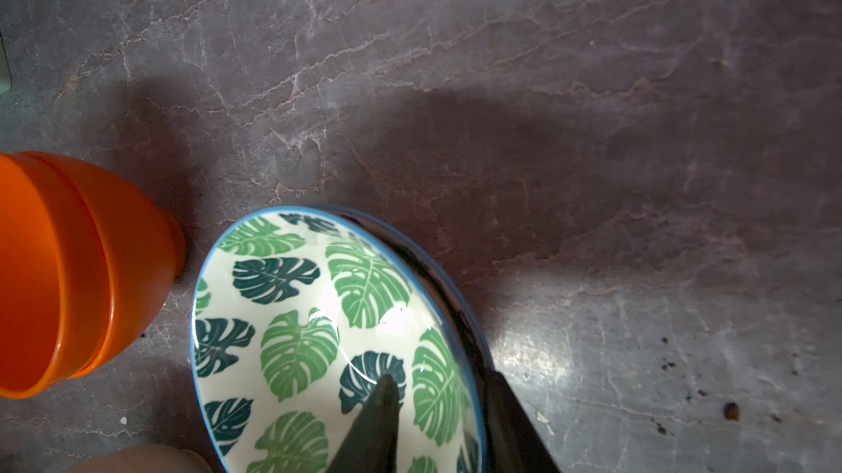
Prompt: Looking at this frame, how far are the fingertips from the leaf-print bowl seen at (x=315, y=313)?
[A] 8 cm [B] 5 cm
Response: A

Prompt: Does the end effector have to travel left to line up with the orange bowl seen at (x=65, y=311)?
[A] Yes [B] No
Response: A

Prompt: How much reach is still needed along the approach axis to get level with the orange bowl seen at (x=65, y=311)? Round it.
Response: 4 cm

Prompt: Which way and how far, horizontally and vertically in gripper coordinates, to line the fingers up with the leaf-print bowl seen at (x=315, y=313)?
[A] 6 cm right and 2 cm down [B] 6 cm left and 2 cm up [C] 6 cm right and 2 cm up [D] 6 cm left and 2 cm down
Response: D

